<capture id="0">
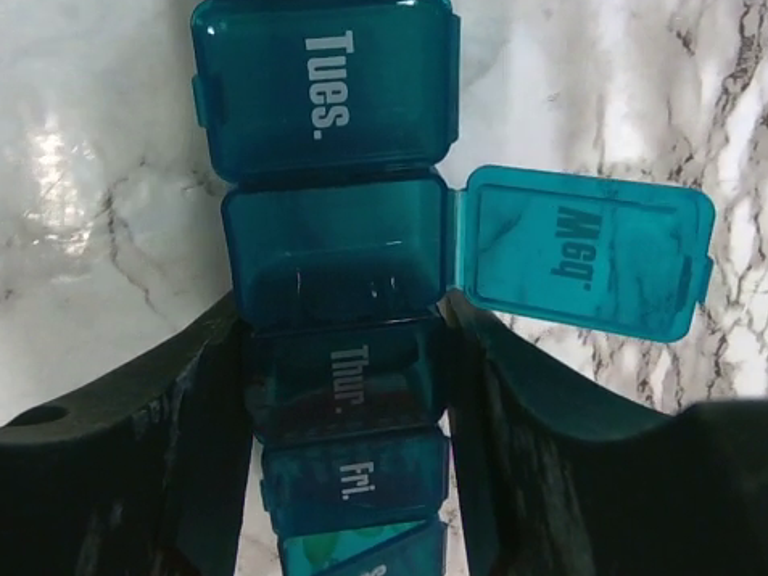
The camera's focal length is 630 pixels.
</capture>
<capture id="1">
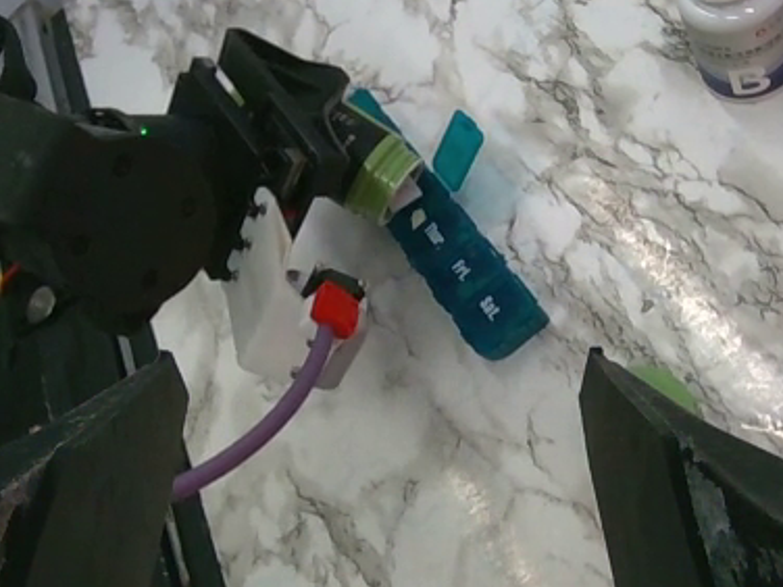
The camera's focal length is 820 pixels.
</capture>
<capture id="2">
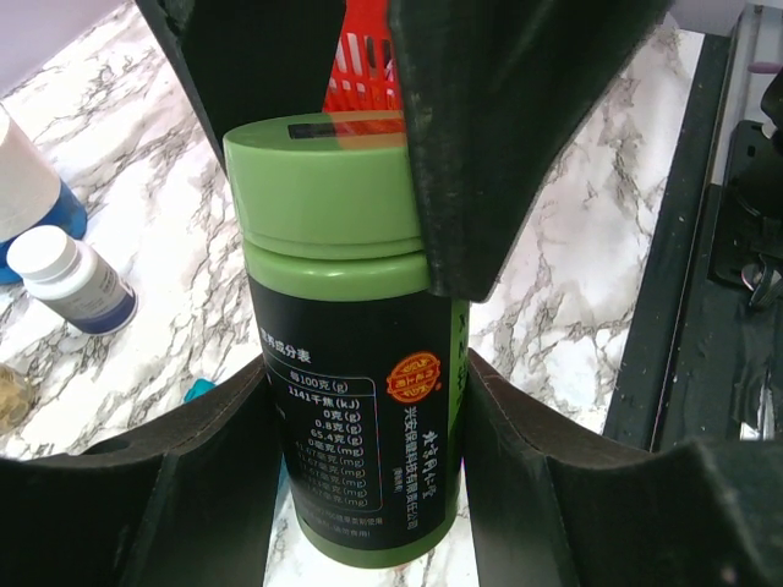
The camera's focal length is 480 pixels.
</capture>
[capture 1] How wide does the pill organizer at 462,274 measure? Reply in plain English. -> The pill organizer at 462,274 is approximately 40 mm in width.
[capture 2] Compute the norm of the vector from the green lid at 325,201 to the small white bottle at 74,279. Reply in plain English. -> The green lid at 325,201 and the small white bottle at 74,279 are 328 mm apart.
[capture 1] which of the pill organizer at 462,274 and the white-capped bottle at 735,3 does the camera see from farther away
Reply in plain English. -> Between the pill organizer at 462,274 and the white-capped bottle at 735,3, the more distant from the lens is the pill organizer.
